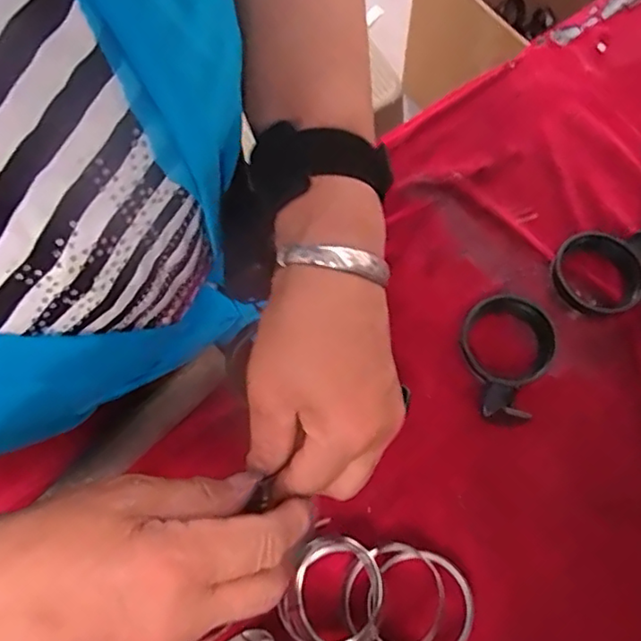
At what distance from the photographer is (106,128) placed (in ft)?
0.682

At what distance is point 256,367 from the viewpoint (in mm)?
261

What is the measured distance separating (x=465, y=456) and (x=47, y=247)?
34.5 cm

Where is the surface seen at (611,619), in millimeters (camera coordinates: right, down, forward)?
(205, 210, 398)

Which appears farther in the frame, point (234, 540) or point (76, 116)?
point (234, 540)

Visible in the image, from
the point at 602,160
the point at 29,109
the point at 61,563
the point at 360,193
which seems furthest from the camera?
the point at 602,160

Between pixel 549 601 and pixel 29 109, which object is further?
pixel 549 601

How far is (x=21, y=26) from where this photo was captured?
0.588 feet

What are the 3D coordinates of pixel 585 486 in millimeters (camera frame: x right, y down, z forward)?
(200, 125, 434)

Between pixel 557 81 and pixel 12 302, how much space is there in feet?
1.739

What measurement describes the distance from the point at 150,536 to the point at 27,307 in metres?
0.096

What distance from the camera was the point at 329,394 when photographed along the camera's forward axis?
247 mm

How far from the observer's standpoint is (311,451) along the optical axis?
259 millimetres

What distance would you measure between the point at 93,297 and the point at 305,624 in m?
0.284

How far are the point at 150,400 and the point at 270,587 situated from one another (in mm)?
232

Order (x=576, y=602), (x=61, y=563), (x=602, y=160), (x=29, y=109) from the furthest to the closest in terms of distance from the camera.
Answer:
(x=602, y=160)
(x=576, y=602)
(x=61, y=563)
(x=29, y=109)

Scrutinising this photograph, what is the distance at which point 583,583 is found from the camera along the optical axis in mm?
409

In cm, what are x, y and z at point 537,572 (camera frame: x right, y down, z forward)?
(15.8, 18.3, 41.5)

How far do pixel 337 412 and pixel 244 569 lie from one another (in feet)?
0.240

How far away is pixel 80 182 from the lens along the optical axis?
0.213 meters

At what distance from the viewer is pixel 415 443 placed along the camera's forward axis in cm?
46.0

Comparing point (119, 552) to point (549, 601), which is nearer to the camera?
point (119, 552)

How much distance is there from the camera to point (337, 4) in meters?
0.279
